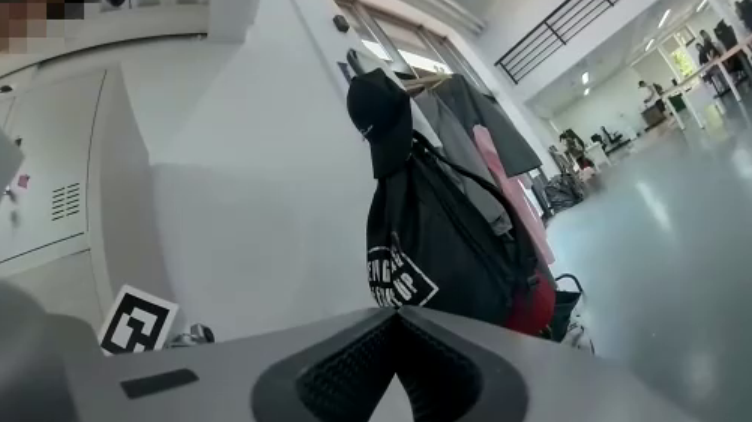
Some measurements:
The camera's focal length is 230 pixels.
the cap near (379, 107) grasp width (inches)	4
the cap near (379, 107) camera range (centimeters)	43
